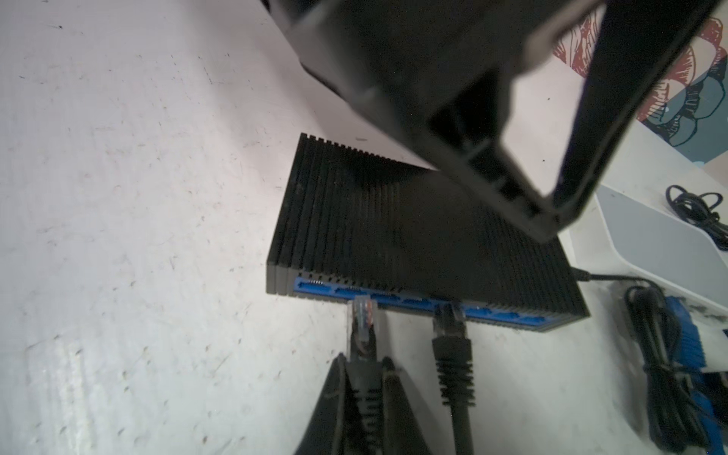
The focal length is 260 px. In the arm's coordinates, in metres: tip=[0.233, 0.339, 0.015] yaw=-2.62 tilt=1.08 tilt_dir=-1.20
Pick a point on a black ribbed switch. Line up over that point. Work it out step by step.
Black ribbed switch: pixel (413, 236)
Where the gripper would land: (359, 369)
Gap right in the picture ≈ 0.020 m
Gap up in the picture ≈ 0.047 m
Picture right, in the arm's axes = (cos(yaw), sin(yaw)) = (cos(-2.62), sin(-2.62)) = (-0.867, -0.498)
Picture up, in the arm's axes = (-sin(yaw), cos(yaw)) = (0.498, -0.867)
Move = gap right · picture right + gap up · picture up = 0.020 · (-0.867, -0.498) + 0.047 · (0.498, -0.867) = (0.006, -0.051) m
Target = tip + move = (0.233, 0.339) + (0.006, -0.051) = (0.239, 0.288) m
Length of the move = √(0.006² + (-0.051)²) = 0.051 m
Lined up before moving (within 0.02 m)? 0.051 ≥ 0.02, so no
